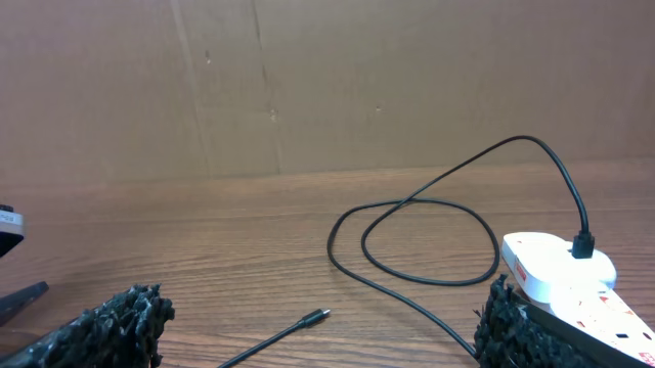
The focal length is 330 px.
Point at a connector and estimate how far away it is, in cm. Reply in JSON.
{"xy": [583, 240], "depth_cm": 28.0}
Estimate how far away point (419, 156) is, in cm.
62.1
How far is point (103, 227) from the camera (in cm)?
53.4
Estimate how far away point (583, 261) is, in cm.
28.1
